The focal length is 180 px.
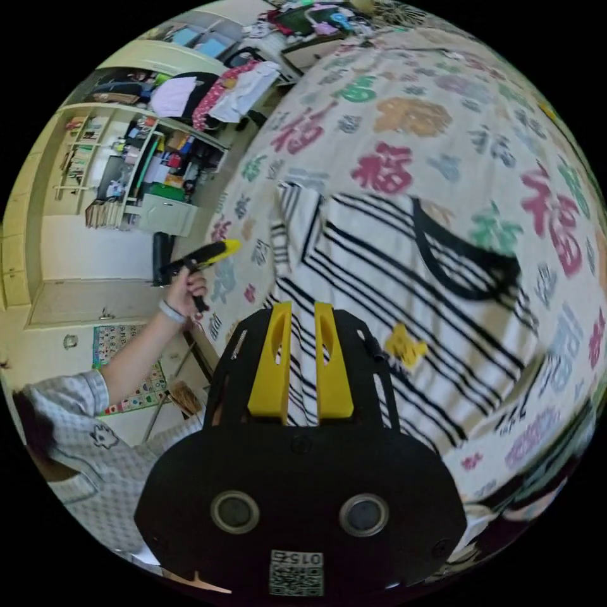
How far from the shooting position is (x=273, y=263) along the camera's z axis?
0.425 m

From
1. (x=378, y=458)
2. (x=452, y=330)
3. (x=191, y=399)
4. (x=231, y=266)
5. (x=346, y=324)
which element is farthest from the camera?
(x=191, y=399)

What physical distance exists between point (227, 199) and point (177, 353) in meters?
1.794

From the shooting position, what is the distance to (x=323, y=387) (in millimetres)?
66

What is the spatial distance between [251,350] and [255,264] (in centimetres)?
42.1

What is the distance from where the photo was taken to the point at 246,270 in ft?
1.599

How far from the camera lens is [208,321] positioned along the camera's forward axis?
2.013 ft

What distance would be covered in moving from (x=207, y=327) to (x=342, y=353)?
65.6cm

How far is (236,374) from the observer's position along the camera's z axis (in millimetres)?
71

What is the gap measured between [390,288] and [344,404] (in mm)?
248

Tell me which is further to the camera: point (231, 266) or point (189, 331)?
point (189, 331)

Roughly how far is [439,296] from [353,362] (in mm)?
235

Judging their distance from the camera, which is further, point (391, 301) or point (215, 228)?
point (215, 228)

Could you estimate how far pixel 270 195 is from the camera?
427 millimetres

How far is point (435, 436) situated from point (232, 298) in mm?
616

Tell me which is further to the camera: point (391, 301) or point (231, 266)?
point (231, 266)

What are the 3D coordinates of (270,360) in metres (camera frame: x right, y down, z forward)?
(-0.014, 0.024, 0.077)

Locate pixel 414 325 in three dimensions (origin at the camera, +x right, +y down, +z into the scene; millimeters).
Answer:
(177, 28, 242)

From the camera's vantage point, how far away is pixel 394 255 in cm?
25.4

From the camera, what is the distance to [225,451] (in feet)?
0.134

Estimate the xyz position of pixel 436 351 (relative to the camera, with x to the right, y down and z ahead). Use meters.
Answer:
(0.209, 0.067, 0.222)

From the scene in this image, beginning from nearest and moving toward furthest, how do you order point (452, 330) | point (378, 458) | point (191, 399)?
1. point (378, 458)
2. point (452, 330)
3. point (191, 399)

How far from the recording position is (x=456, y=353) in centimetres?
20.2
